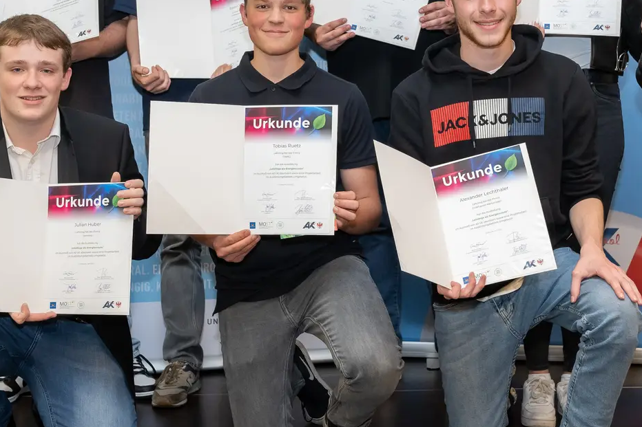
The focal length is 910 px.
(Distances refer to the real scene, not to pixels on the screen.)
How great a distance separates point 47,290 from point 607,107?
206 centimetres

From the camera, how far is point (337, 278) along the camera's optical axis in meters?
2.90

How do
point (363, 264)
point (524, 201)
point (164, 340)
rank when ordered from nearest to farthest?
point (524, 201), point (363, 264), point (164, 340)

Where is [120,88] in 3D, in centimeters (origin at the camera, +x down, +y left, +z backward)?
(-55, 88, -396)

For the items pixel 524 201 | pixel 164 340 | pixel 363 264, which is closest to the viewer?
pixel 524 201

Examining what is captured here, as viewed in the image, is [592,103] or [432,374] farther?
[432,374]

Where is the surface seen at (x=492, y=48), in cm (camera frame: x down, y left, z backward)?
(-51, -53, -275)

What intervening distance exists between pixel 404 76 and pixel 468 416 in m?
1.42

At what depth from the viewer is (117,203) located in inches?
102

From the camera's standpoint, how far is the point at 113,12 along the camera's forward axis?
3528mm

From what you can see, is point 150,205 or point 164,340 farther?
point 164,340

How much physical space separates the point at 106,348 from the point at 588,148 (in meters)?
1.61

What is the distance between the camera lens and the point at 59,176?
2.71 metres

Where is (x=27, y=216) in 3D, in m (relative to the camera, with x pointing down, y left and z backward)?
(0.01, 0.81, -2.56)

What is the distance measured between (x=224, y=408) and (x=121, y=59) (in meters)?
1.56

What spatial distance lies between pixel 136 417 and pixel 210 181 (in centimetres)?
102

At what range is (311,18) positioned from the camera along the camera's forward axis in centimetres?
303

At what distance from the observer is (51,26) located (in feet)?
8.93

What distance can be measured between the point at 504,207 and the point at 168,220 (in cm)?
97

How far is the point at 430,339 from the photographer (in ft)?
14.1

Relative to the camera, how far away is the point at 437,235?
2529 mm

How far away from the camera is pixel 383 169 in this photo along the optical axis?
258 cm

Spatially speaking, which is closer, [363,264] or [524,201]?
[524,201]
